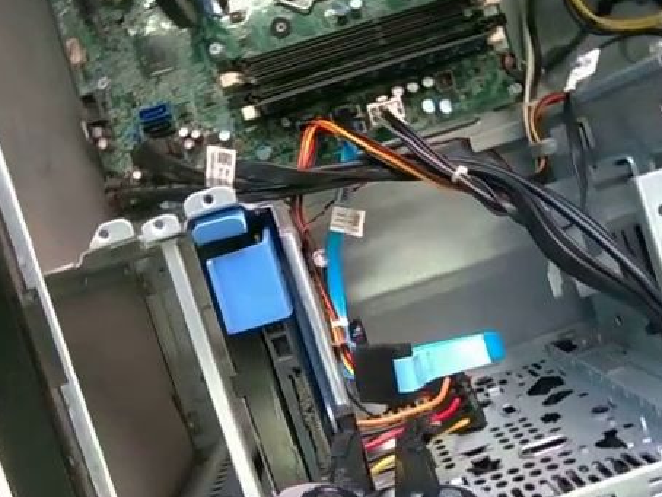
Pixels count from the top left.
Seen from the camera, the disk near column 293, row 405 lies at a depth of 199 mm.
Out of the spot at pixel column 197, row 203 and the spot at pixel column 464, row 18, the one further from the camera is the spot at pixel column 464, row 18.
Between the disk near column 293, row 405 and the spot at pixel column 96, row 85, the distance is 228 mm.
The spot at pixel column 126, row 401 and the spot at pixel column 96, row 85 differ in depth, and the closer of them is the spot at pixel column 126, row 401.
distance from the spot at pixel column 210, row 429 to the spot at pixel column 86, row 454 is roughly 174 mm
